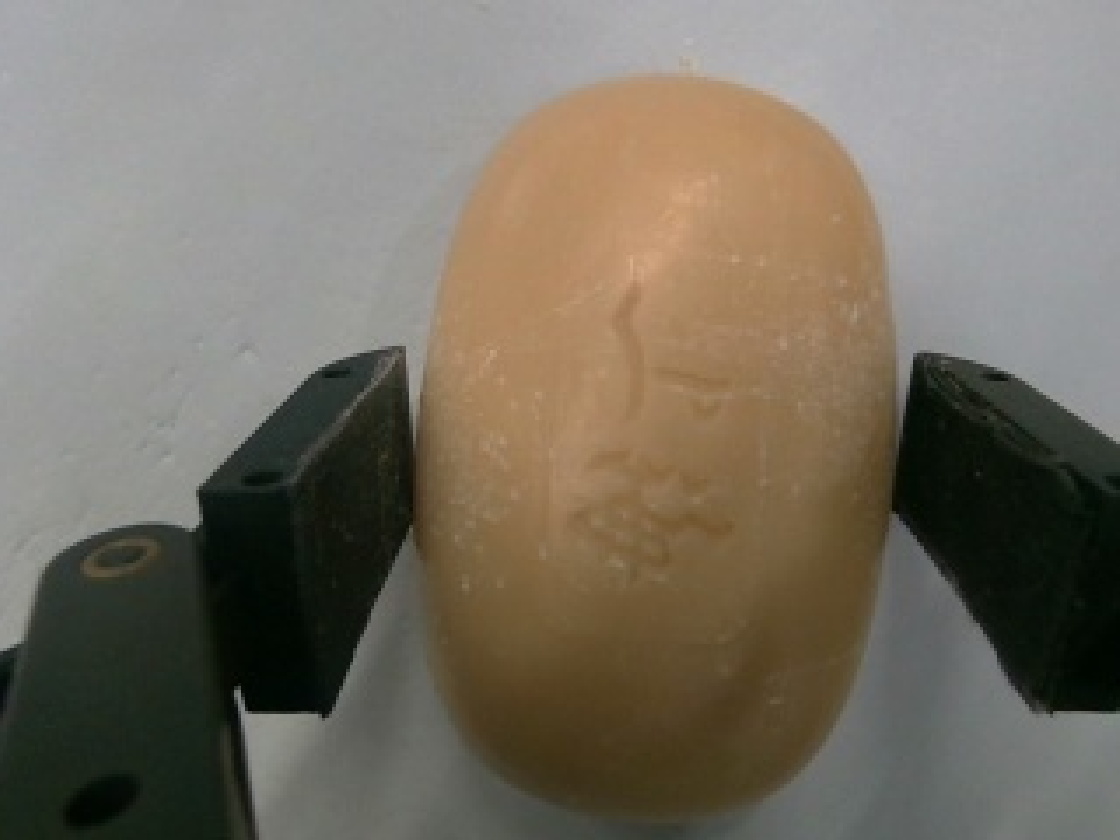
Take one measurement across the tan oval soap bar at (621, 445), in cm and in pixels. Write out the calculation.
Physical span ≈ 5.7 cm
Edges: (420, 435), (892, 460)
Apparent span = √((892 − 420)² + (460 − 435)²) = 473 px
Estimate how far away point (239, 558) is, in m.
0.072
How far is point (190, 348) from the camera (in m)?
0.114
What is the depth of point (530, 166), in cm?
9.0
